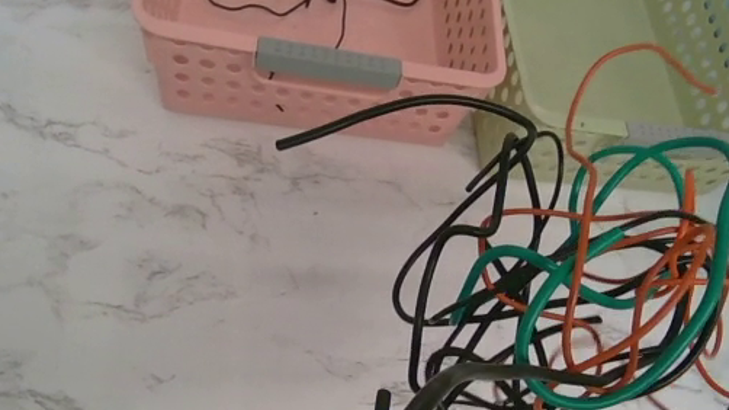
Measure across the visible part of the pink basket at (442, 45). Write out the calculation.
Real size ≈ 20.6 cm
Opposite edges: (143, 29), (500, 29)
Apparent size = 500 - 143 = 357 px
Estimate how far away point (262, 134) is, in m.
0.375
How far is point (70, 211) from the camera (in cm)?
32.7
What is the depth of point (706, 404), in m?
0.373
